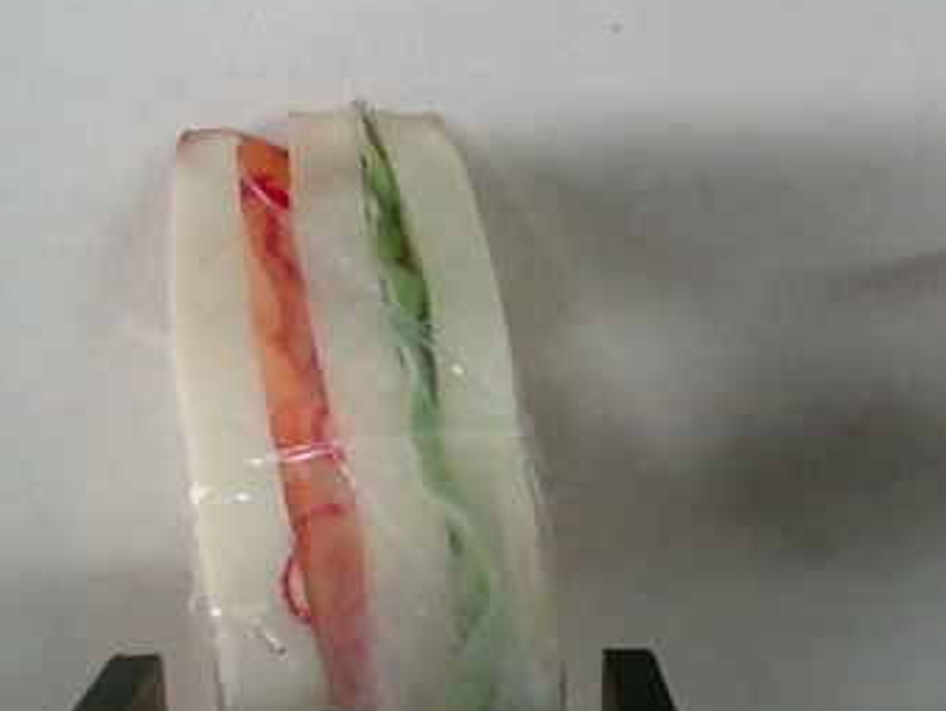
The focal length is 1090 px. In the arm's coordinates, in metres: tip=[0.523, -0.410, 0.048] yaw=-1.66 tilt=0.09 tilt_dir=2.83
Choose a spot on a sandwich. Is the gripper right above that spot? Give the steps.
Sandwich: at (362, 533)
Going straight down, the gripper lands at: (373, 643)
Offset right in the picture ≈ 0.003 m
Offset up in the picture ≈ 0.034 m
Picture right, in the arm's axes = (cos(yaw), sin(yaw)) = (cos(-1.66), sin(-1.66)) = (-0.089, -0.996)
Picture up, in the arm's axes = (-sin(yaw), cos(yaw)) = (0.996, -0.089)
Move = offset right * picture right + offset up * picture up = 0.003 * (-0.089, -0.996) + 0.034 * (0.996, -0.089) = (0.034, -0.006) m
Target = tip + move = (0.523, -0.410) + (0.034, -0.006) = (0.557, -0.416) m
Distance to move = sqrt(0.034^2 + (-0.006)^2) = 0.035 m
Lined up (within 0.02 m)? 0.035 >= 0.02, so no
